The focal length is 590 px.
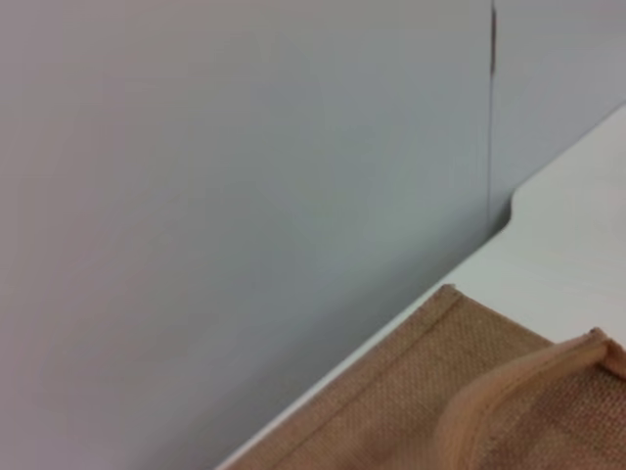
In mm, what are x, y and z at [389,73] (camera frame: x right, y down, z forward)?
(51, -100, 363)

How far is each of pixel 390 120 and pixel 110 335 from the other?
210 millimetres

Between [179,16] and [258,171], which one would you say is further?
[258,171]

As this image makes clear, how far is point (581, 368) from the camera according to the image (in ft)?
1.13

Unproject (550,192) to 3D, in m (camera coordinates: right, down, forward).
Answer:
(0.204, -0.038, 0.503)

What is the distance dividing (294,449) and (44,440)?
0.406 feet

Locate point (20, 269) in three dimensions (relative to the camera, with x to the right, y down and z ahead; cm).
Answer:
(-12.3, 1.4, 25.8)

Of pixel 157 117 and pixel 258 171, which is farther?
pixel 258 171

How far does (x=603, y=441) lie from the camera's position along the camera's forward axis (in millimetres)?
296

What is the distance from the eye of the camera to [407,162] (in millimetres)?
404

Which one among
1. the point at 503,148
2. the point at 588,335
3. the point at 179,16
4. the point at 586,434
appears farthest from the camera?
the point at 503,148

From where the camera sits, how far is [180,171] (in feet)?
0.96

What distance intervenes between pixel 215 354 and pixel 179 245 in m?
0.08

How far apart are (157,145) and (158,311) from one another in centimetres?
8.9

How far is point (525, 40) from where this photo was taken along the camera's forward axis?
0.44m

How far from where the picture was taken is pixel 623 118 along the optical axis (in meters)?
0.58

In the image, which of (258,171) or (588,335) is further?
(588,335)

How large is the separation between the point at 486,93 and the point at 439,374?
21.6 cm

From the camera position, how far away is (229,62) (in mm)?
288

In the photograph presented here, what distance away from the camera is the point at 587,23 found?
0.49m

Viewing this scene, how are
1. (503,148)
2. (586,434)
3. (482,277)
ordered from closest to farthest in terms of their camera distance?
(586,434) < (482,277) < (503,148)

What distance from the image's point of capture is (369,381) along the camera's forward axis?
329 millimetres

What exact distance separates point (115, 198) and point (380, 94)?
0.572ft
